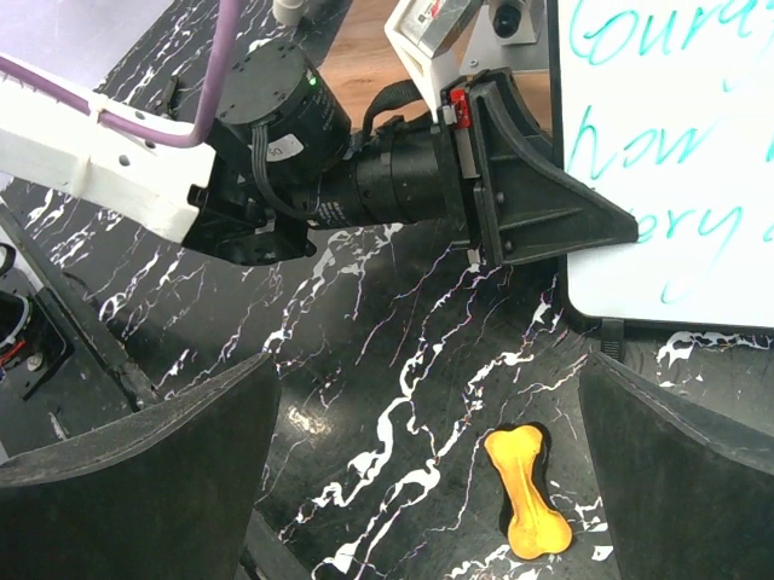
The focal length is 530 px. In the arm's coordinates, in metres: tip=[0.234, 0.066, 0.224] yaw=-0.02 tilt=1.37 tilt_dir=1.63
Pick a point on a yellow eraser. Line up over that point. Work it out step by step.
Yellow eraser: pixel (538, 534)
Spot straight below the gripper: (532, 466)
Offset right in the picture ≈ 0.000 m
Offset up in the picture ≈ -0.037 m
Picture right, in the arm's axes = (cos(yaw), sin(yaw)) = (cos(-0.02), sin(-0.02)) = (1.000, -0.020)
Picture up, in the arm's axes = (-sin(yaw), cos(yaw)) = (0.020, 1.000)
Move = offset right × picture right + offset up × picture up = 0.000 × (1.000, -0.020) + (-0.037) × (0.020, 1.000) = (-0.001, -0.037) m
New position = tip + move = (0.234, 0.066) + (-0.001, -0.037) = (0.233, 0.029) m
Length of the move = √((-0.001)² + (-0.037)²) = 0.037 m
Already lined up (within 0.02 m)? 0.037 ≥ 0.02, so no
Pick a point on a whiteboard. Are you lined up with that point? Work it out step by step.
Whiteboard: pixel (756, 108)
Spot straight below the gripper: (532, 466)
Offset right in the picture ≈ 0.141 m
Offset up in the picture ≈ 0.144 m
Picture right, in the arm's axes = (cos(yaw), sin(yaw)) = (cos(-0.02), sin(-0.02)) = (1.000, -0.020)
Picture up, in the arm's axes = (-sin(yaw), cos(yaw)) = (0.020, 1.000)
Move = offset right × picture right + offset up × picture up = 0.141 × (1.000, -0.020) + 0.144 × (0.020, 1.000) = (0.144, 0.141) m
New position = tip + move = (0.234, 0.066) + (0.144, 0.141) = (0.378, 0.207) m
Length of the move = √(0.144² + 0.141²) = 0.202 m
Lined up (within 0.02 m)? 0.202 ≥ 0.02, so no
